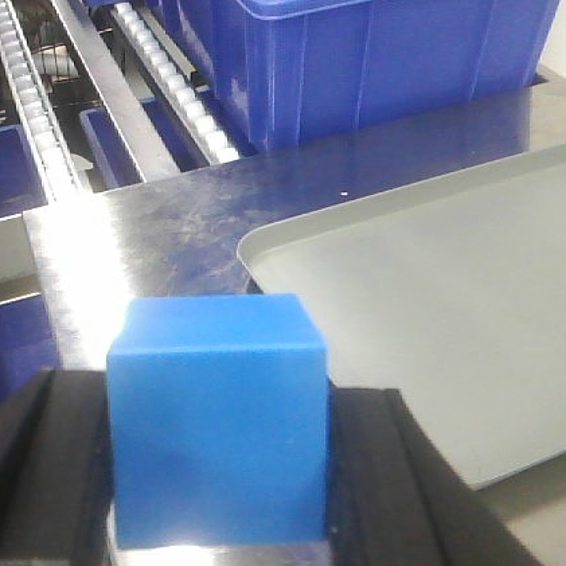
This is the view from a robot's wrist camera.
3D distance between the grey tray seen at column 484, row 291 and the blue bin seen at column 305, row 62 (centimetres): 25.3
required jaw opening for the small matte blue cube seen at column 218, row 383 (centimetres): 3.3
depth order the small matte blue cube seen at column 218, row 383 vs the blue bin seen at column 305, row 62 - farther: blue bin
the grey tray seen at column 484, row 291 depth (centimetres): 42.8
